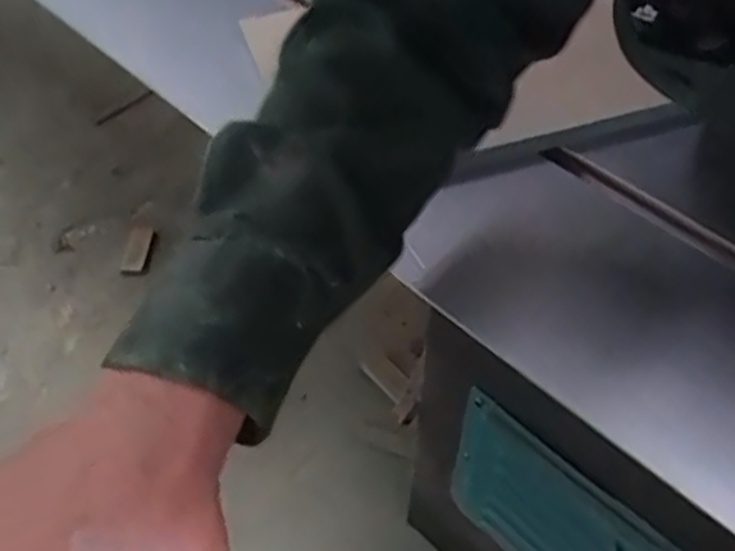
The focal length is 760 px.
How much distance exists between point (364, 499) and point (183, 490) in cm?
96.7

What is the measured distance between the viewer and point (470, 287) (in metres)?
0.48

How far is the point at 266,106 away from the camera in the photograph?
1.102ft

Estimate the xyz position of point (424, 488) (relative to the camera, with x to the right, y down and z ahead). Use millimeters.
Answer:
(85, 319, 1131)

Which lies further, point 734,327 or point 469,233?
point 469,233

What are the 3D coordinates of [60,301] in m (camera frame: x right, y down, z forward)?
(-0.622, 0.053, 1.532)

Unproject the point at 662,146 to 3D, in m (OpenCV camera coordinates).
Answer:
(0.220, -0.096, 0.563)

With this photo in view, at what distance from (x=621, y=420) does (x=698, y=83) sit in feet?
0.63

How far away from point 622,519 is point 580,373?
0.35 m

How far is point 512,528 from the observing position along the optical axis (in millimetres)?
897

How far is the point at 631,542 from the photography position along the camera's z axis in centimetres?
71.3

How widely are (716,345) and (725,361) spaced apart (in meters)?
0.01

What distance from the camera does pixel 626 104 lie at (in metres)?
0.54

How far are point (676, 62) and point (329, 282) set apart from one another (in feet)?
0.57

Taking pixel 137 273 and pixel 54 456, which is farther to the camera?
pixel 137 273

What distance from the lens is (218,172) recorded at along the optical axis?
317mm

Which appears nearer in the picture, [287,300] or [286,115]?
[287,300]

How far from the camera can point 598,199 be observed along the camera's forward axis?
507mm

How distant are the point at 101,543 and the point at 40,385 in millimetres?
1219

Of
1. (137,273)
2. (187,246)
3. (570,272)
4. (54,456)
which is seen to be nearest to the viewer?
(54,456)

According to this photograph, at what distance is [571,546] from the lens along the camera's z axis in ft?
2.65

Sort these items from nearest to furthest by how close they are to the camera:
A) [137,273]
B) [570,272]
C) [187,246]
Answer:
[187,246] < [570,272] < [137,273]

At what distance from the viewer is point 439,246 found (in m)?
0.50
